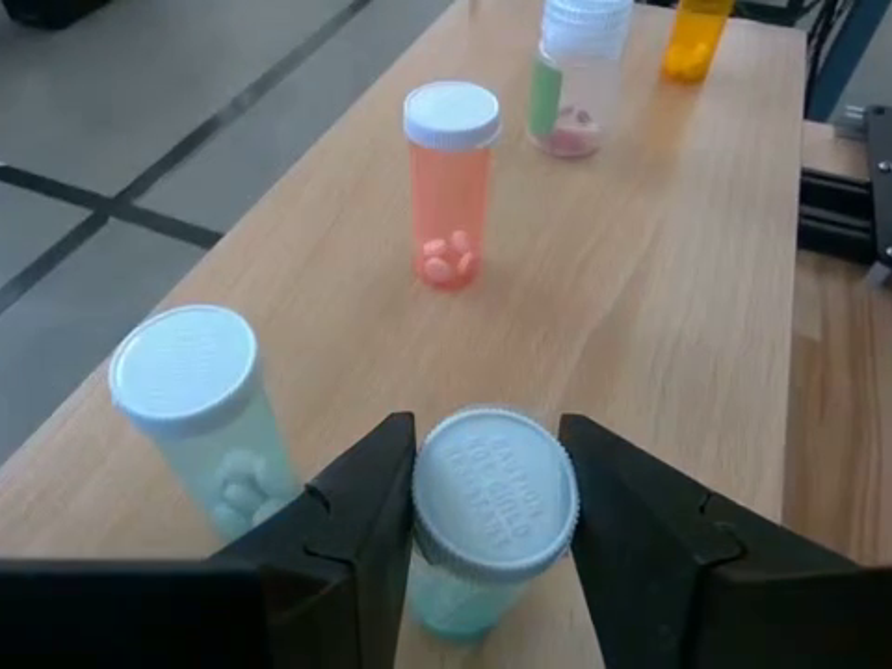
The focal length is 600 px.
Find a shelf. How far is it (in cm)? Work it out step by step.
Pixel: (660, 242)
Endpoints: (244, 221), (792, 269)
Span in the image = √((792 − 244)² + (269 − 221)²) = 550 px
Actual span ≈ 19.3 cm
Depth = focal length × actual span ÷ span in the image = 600 × 19.3 ÷ 550 = 21.1 cm
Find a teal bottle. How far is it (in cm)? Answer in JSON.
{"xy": [484, 511], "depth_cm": 9.1}
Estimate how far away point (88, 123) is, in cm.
209.8
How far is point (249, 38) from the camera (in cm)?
251.6
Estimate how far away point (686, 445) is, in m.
0.160
